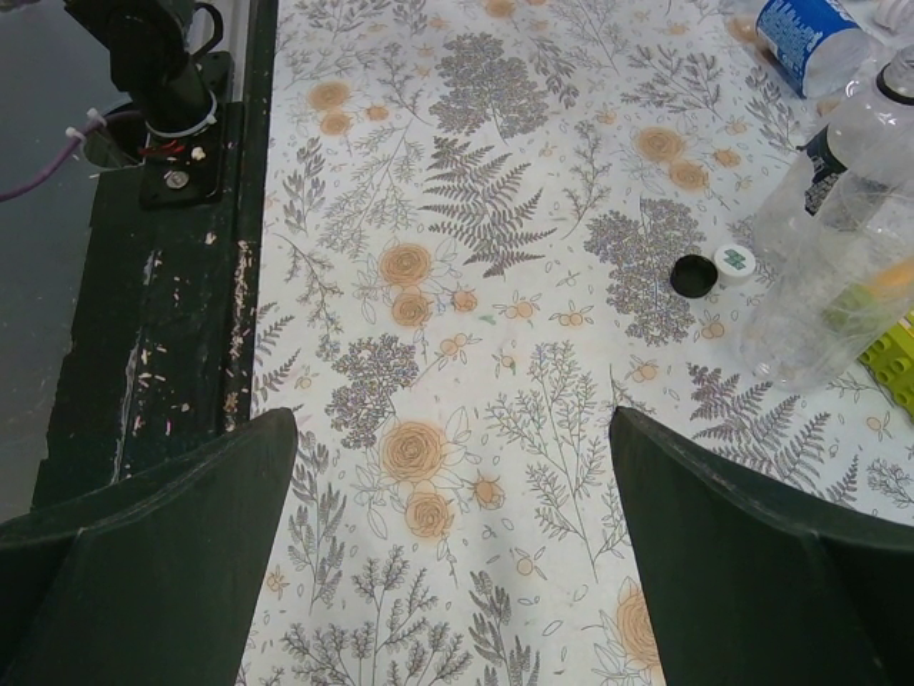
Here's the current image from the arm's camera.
Suppose the bottle near (x=871, y=120) leans over sideways onto the black cap near (x=693, y=277). Which side of the bottle near (x=871, y=120) should be propped, left or right, camera's view?
Answer: left
Within the frame, could more equal-width items be lined up side by side to the left of the black cap near (x=693, y=277) than to its right?
Answer: yes
Does dragging the white cap near (x=734, y=263) rightward take it away from the middle of the image?
Answer: yes
